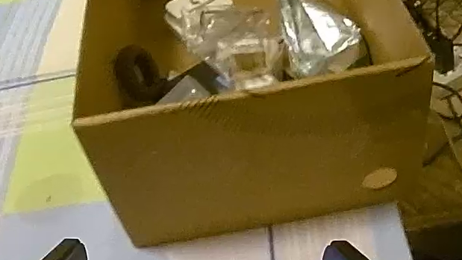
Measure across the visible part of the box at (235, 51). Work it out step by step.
True span ~ 21.9 cm
Edges: (76, 81), (410, 20)
Apparent span = sqrt((410 - 76)**2 + (81 - 20)**2) = 340 px
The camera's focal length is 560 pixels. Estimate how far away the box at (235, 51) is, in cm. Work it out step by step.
Distance = focal length * true span / apparent span = 560 * 21.9 / 340 = 36.1 cm
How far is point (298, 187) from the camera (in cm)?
36.2
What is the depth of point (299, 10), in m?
0.472
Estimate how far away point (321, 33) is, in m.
0.447
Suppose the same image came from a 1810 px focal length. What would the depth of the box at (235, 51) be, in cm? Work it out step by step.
Distance = focal length * true span / apparent span = 1810 * 21.9 / 340 = 116.6 cm
